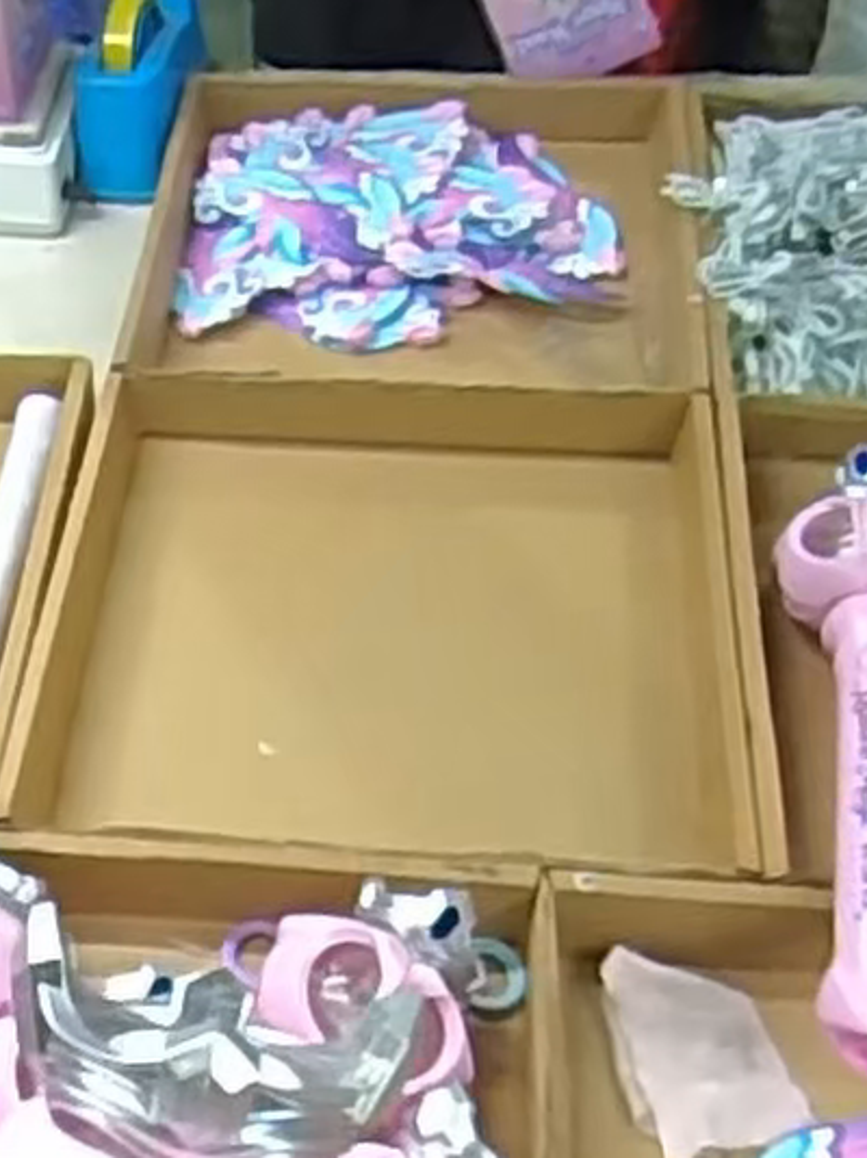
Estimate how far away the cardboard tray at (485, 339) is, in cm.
113.4
